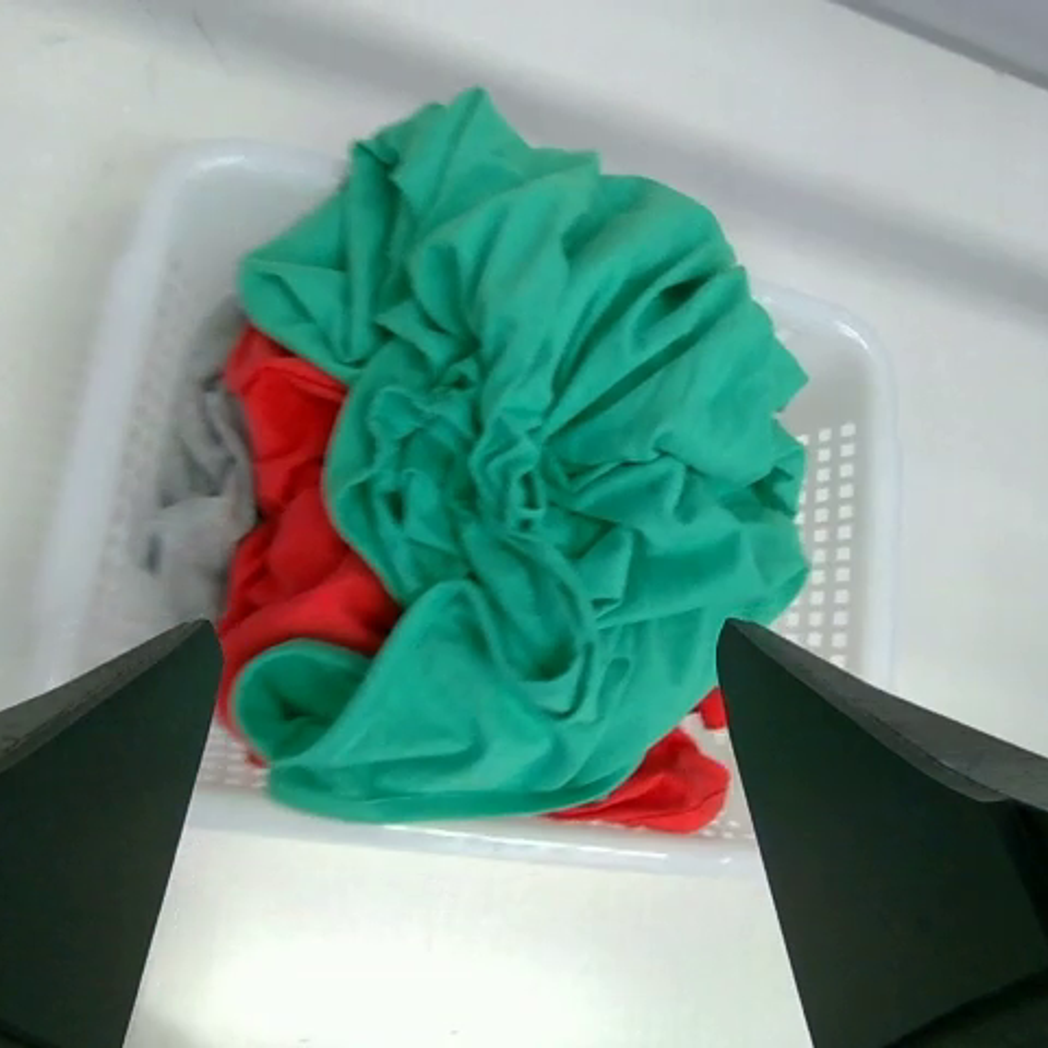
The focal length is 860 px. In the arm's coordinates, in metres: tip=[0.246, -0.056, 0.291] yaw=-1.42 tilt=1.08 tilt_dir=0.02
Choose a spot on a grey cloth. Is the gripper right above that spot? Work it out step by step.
Grey cloth: at (201, 518)
Where the gripper would land: (362, 665)
Offset right in the picture ≈ -0.059 m
Offset up in the picture ≈ 0.056 m
Picture right, in the arm's axes = (cos(yaw), sin(yaw)) = (cos(-1.42), sin(-1.42)) = (0.150, -0.989)
Picture up, in the arm's axes = (-sin(yaw), cos(yaw)) = (0.989, 0.150)
Move = offset right × picture right + offset up × picture up = -0.059 × (0.150, -0.989) + 0.056 × (0.989, 0.150) = (0.047, 0.067) m
Target = tip + move = (0.246, -0.056) + (0.047, 0.067) = (0.293, 0.011) m
Distance to move = √(0.047² + 0.067²) = 0.082 m
Lined up (within 0.02 m)? 0.082 ≥ 0.02, so no
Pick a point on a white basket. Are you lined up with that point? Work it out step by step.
White basket: at (232, 195)
Where the gripper would land: (362, 665)
Offset right in the picture ≈ -0.055 m
Offset up in the picture ≈ 0.188 m
Picture right, in the arm's axes = (cos(yaw), sin(yaw)) = (cos(-1.42), sin(-1.42)) = (0.150, -0.989)
Picture up, in the arm's axes = (-sin(yaw), cos(yaw)) = (0.989, 0.150)
Move = offset right × picture right + offset up × picture up = -0.055 × (0.150, -0.989) + 0.188 × (0.989, 0.150) = (0.178, 0.083) m
Target = tip + move = (0.246, -0.056) + (0.178, 0.083) = (0.424, 0.027) m
Distance to move = √(0.178² + 0.083²) = 0.196 m
Lined up (within 0.02 m)? 0.196 ≥ 0.02, so no
